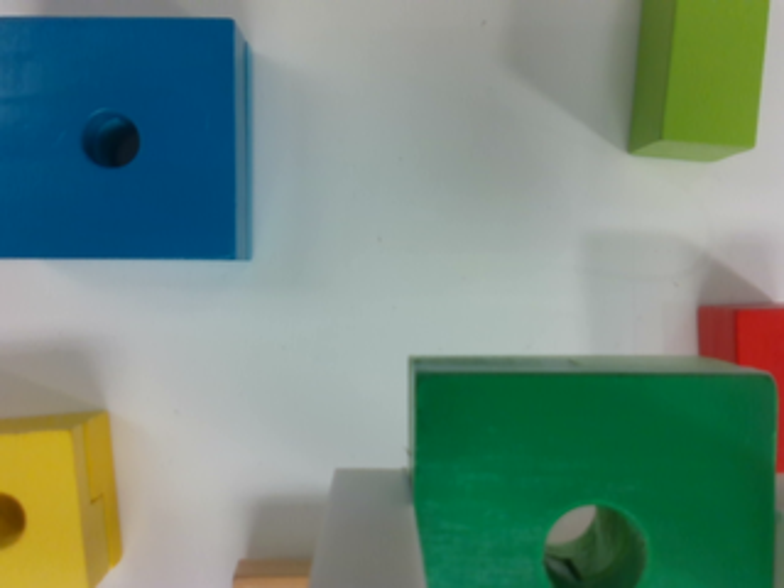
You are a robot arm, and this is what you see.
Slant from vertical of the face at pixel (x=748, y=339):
82 deg
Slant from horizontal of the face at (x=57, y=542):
1 deg
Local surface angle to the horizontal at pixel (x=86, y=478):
88 deg
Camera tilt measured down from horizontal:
87 deg
